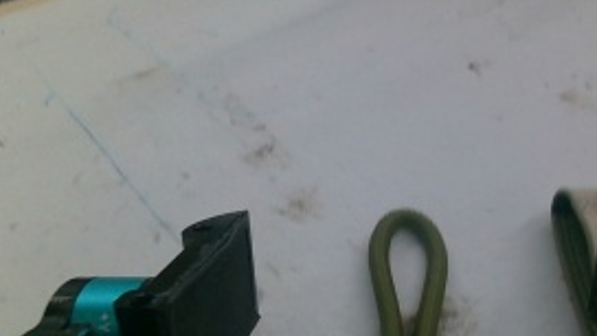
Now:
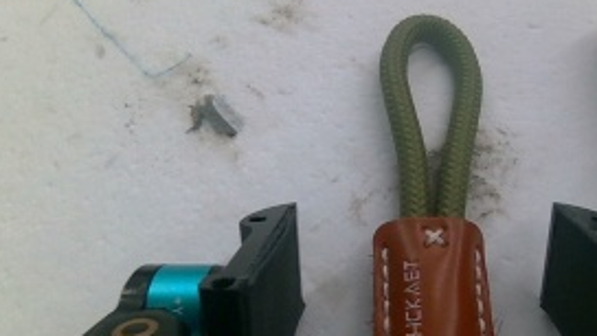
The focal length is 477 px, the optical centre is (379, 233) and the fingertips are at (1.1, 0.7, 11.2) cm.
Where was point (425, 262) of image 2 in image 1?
out of view
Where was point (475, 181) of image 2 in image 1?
out of view
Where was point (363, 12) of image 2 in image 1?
[359, 203]
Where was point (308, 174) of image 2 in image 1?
out of view
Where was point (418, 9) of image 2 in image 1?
[400, 200]
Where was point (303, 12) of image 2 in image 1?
[312, 204]
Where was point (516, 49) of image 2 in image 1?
[476, 230]
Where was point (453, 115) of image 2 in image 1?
[425, 286]
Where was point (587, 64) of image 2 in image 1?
[532, 242]
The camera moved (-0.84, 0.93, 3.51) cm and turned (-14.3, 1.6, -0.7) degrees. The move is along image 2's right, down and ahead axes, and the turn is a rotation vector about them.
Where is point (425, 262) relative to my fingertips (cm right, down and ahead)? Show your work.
Match in image 1: out of view, so can't triangulate
Estimated depth ≈ 9.6 cm
Right of the camera = (x − centre x) × depth ÷ focal length = (425 − 379) × 9.6 ÷ 477 = 0.9 cm
Down from the camera = (y − centre y) × depth ÷ focal length = (262 − 233) × 9.6 ÷ 477 = 0.6 cm
From the fingertips = (right, down, depth) − fingertips = (0.9, 0.6, 9.6) − (1.1, 0.7, 11.2) = (-0.2, -0.1, -1.6) cm
Between the fingers? yes
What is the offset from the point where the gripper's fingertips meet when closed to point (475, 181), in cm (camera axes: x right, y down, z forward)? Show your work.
Match in image 1: out of view, so can't triangulate
Estimated depth ≈ 11.8 cm
Right of the camera = (x − centre x) × depth ÷ focal length = (475 − 379) × 11.8 ÷ 477 = 2.4 cm
Down from the camera = (y − centre y) × depth ÷ focal length = (181 − 233) × 11.8 ÷ 477 = -1.3 cm
From the fingertips = (right, down, depth) − fingertips = (2.4, -1.3, 11.8) − (1.1, 0.7, 11.2) = (1.3, -2.0, 0.6) cm
Between the fingers? maybe
